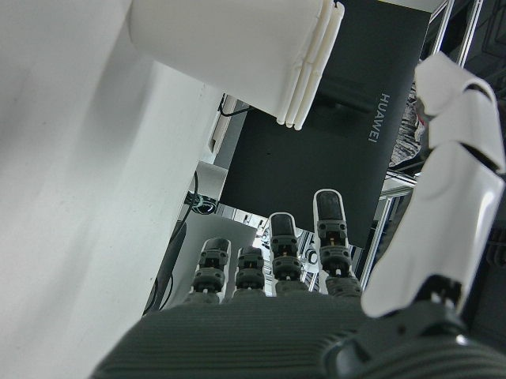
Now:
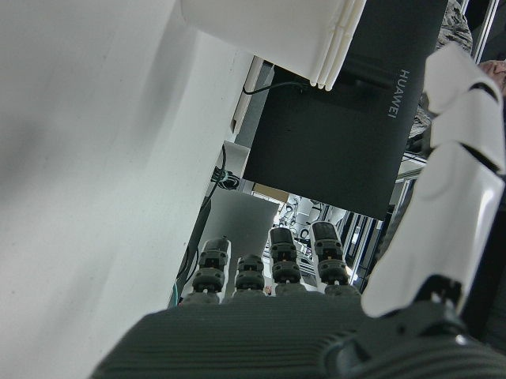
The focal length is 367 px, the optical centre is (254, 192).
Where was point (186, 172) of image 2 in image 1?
[149, 207]
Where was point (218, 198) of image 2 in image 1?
[195, 222]
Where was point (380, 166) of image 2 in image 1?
[361, 192]
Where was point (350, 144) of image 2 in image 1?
[330, 169]
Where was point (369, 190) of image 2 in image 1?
[350, 216]
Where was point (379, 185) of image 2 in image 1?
[359, 211]
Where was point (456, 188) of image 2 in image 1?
on the gripper
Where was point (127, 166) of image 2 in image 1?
[64, 216]
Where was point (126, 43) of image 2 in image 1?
[51, 79]
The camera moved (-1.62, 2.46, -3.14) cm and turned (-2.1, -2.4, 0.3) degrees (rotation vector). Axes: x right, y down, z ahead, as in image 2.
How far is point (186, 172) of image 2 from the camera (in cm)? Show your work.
Same point in image 1: (149, 207)
Lens distortion: small
Corrected for the turn = (149, 207) rotated by (2.1, 2.4, -0.3) degrees = (166, 194)
Shift in y = 194 - 172 = 22 px
Pixels from centre = 194 - 192 = 2 px
Depth = (focal length * move down - pixels from centre * move ahead) / shift = (367 * 2.46 - 2 * (-3.14)) / 22 = (902.82 - (-6.28)) / 22 = 909.1 / 22 = 41.3 cm
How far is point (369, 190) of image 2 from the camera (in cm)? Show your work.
Same point in image 1: (350, 216)
Lens distortion: small
Corrected for the turn = (350, 216) rotated by (2.1, 2.4, -0.3) degrees = (367, 202)
Shift in y = 202 - 190 = 12 px
Pixels from centre = 202 - 192 = 10 px
Depth = (focal length * move down - pixels from centre * move ahead) / shift = (367 * 2.46 - 10 * (-3.14)) / 12 = (902.82 - (-31.4)) / 12 = 934.22 / 12 = 77.9 cm
